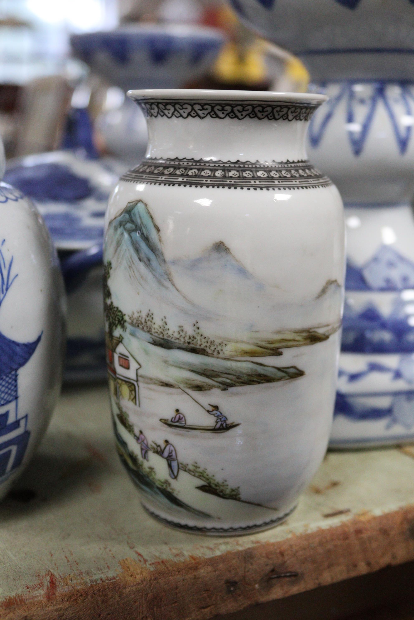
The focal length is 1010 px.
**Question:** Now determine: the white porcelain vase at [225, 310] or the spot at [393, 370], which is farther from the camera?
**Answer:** the spot at [393, 370]

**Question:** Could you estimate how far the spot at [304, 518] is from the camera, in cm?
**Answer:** about 57.6 centimetres

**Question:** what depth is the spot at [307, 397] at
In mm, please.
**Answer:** about 540 millimetres

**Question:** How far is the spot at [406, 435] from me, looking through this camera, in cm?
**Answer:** about 65.3 centimetres

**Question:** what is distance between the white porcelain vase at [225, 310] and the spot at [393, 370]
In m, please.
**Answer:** about 0.174 metres

